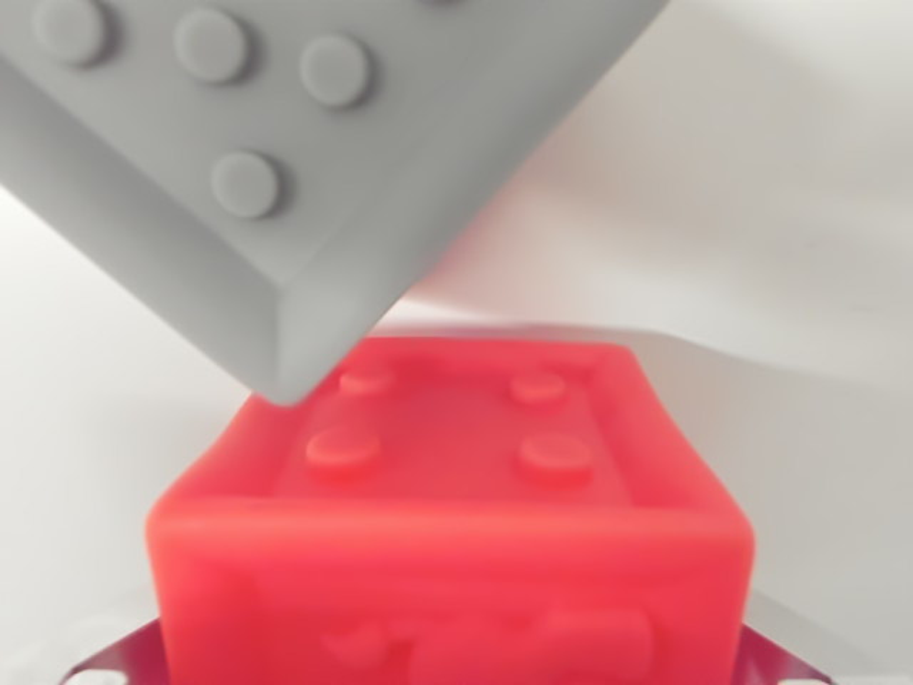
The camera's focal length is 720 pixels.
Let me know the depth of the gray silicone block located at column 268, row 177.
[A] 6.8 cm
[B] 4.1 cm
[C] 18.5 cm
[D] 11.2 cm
[A]
